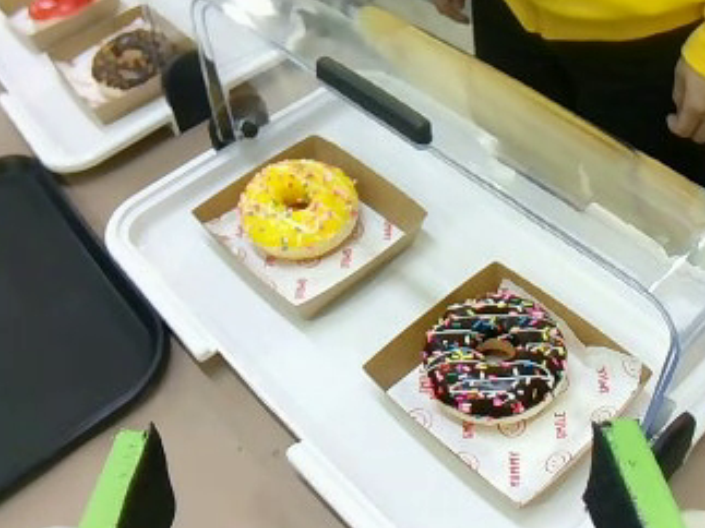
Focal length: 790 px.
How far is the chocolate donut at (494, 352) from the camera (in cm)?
50.8
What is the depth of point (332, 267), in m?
0.592
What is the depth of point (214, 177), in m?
0.661
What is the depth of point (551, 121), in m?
0.442
